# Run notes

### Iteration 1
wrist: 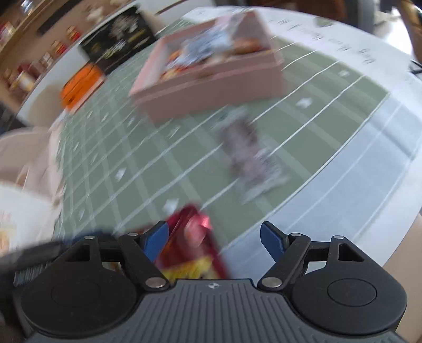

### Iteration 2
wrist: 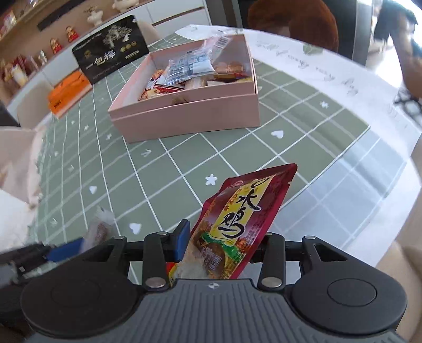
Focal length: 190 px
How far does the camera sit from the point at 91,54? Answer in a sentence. The point at 91,54 sits 462mm from the camera.
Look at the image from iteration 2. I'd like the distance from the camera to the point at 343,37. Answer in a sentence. The point at 343,37 lies at roughly 1179mm from the camera.
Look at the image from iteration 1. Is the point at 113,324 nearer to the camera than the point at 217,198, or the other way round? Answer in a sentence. Of the point at 217,198 and the point at 113,324, the shallower in depth is the point at 113,324.
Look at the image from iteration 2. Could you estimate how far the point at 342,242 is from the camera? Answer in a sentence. In camera coordinates, the point at 342,242 has a depth of 147mm.
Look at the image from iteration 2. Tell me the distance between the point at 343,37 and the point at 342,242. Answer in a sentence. The distance of the point at 343,37 from the point at 342,242 is about 2058mm.
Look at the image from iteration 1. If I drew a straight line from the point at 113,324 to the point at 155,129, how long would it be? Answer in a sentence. The point at 113,324 and the point at 155,129 are 278mm apart.
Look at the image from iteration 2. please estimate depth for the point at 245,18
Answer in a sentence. The point at 245,18 sits 1705mm from the camera.
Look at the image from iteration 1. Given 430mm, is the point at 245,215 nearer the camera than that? yes
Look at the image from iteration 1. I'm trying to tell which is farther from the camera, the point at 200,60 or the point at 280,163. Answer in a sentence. Comparing the point at 280,163 and the point at 200,60, the more distant object is the point at 200,60.
